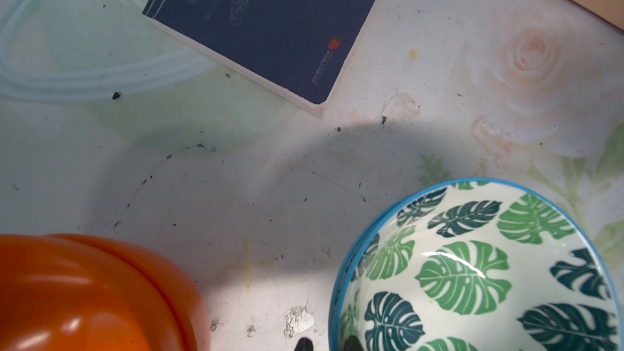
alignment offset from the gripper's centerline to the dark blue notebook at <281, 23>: left 2.9 cm and up 11.1 cm
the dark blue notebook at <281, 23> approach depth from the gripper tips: 11.4 cm
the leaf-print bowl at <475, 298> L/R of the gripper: right
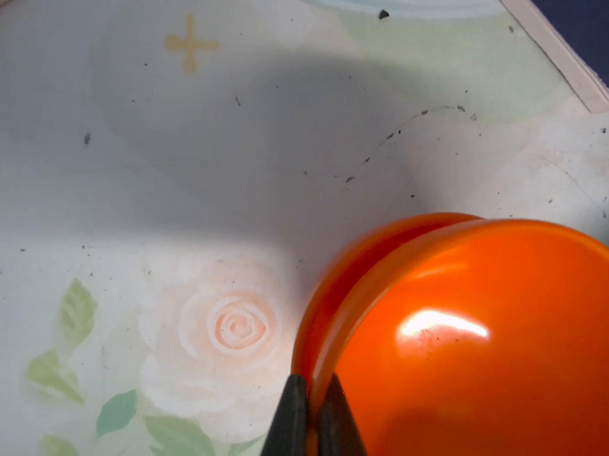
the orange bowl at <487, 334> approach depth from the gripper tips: 2.8 cm
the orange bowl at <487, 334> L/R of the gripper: right
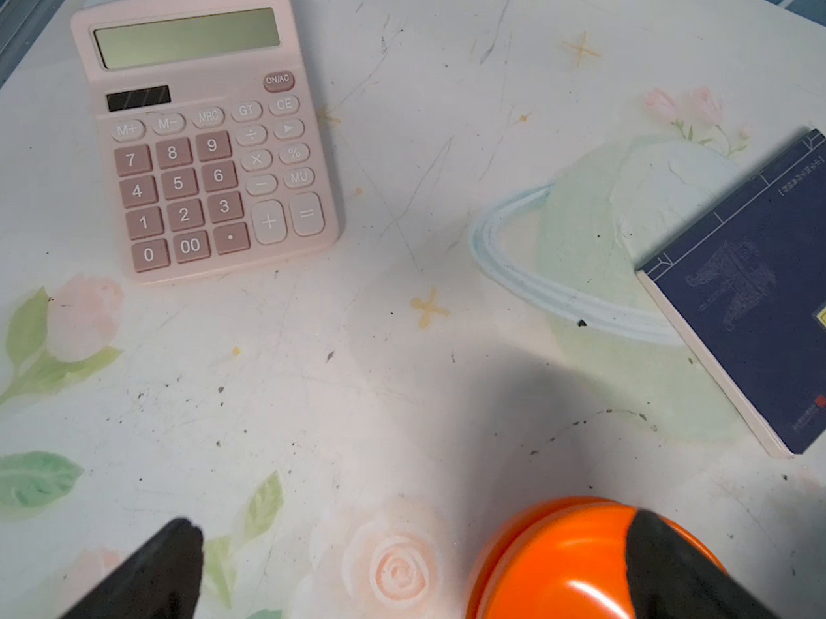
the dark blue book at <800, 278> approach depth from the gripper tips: 18.6 cm
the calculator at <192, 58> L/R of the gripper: left
